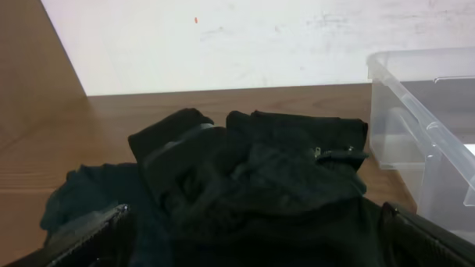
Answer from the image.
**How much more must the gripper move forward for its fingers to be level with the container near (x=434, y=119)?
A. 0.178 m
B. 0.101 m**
B.

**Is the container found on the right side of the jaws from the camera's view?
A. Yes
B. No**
A.

